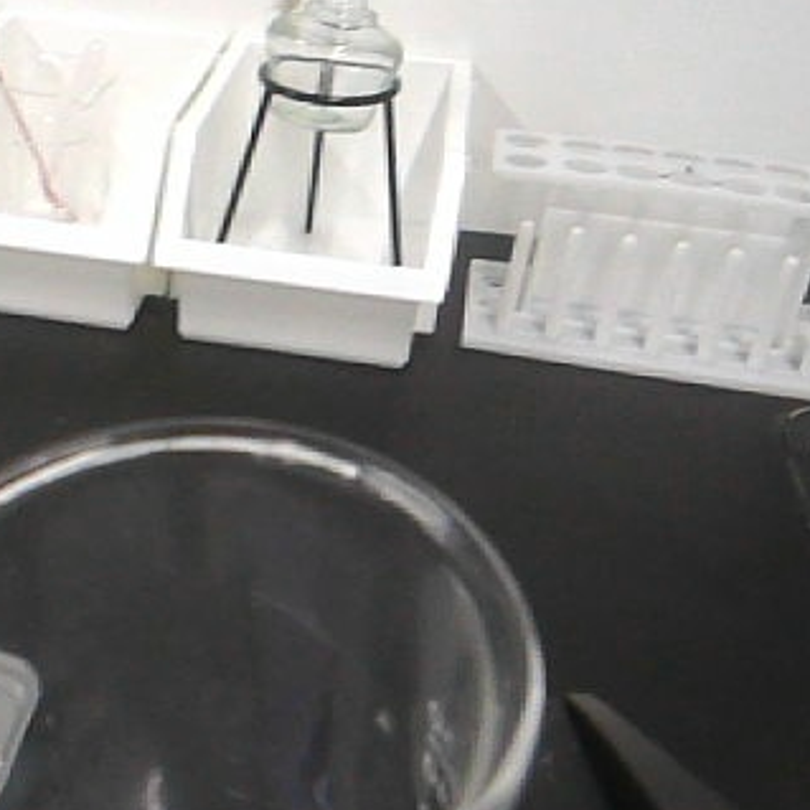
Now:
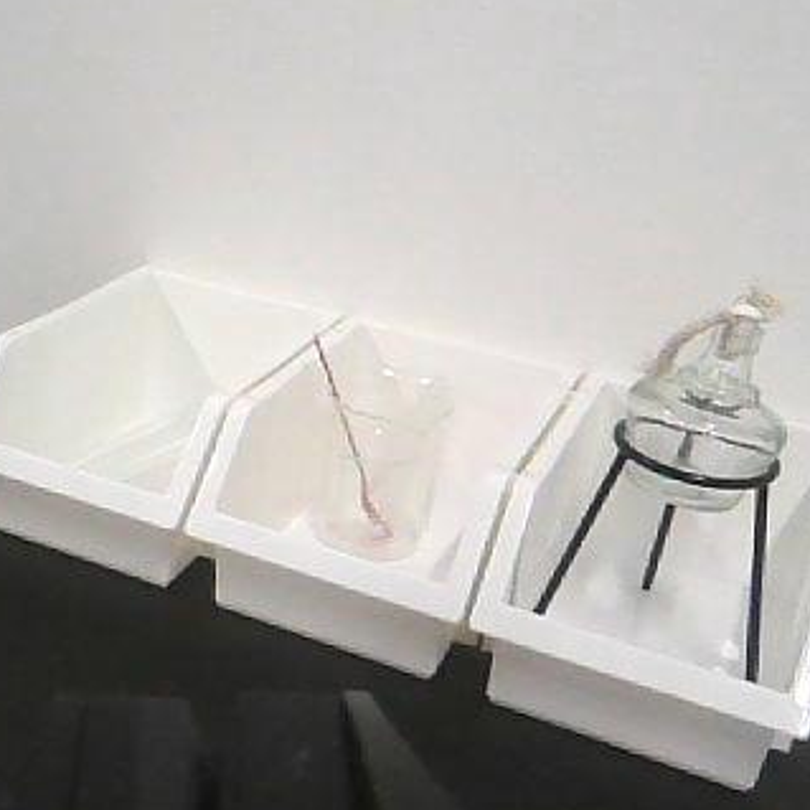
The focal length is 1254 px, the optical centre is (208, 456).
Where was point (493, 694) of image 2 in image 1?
[185, 331]
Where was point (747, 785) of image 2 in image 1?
[402, 362]
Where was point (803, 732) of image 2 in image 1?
[441, 296]
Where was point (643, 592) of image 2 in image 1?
[306, 235]
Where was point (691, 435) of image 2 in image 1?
[325, 65]
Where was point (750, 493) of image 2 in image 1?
[379, 109]
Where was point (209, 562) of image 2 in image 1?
out of view
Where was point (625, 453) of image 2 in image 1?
[271, 89]
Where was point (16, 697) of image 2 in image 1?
out of view
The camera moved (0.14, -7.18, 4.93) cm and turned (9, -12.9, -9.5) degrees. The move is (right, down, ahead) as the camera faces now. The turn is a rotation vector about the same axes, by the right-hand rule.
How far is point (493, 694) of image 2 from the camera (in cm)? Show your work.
In image 1: (185, 331)
Lens distortion: small
With the camera's turn undone = (185, 331) rotated by (-9, 12.9, 9.5) degrees = (475, 550)
Parallax in y = 550 - 694 = -144 px
Pixels from centre = 550 - 456 = 94 px
Depth = (focal length · move down - pixels from centre · move ahead) / parallax = (1254 · (-7.18) - 94 · 4.93) / (-144) = (-9003.72 - 463.42) / (-144) = -9467.14 / (-144) = 65.7 cm
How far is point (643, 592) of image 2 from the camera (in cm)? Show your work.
In image 1: (306, 235)
Lens distortion: small
With the camera's turn undone = (306, 235) rotated by (-9, 12.9, 9.5) degrees = (616, 472)
Parallax in y = 472 - 592 = -120 px
Pixels from centre = 472 - 456 = 16 px
Depth = (focal length · move down - pixels from centre · move ahead) / parallax = (1254 · (-7.18) - 16 · 4.93) / (-120) = (-9003.72 - 78.88) / (-120) = -9082.6 / (-120) = 75.7 cm
